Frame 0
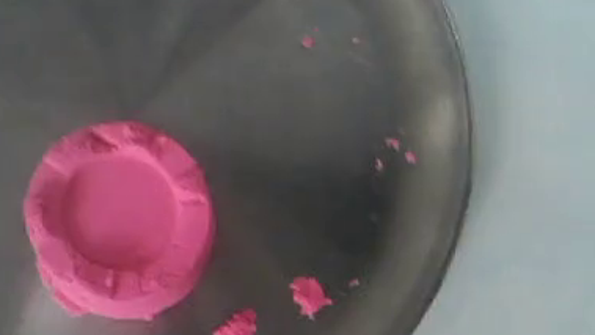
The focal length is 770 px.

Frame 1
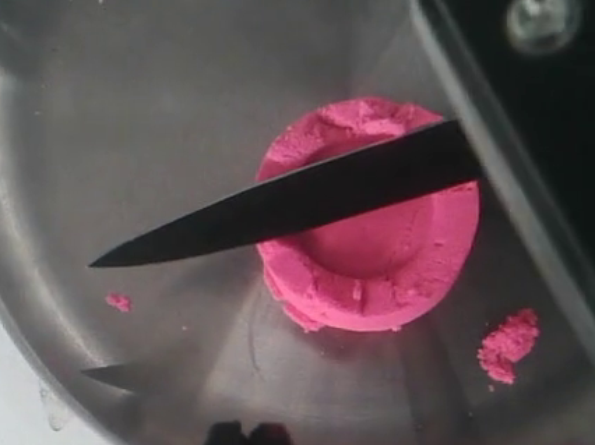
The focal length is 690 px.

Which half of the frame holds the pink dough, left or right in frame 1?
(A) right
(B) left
(A)
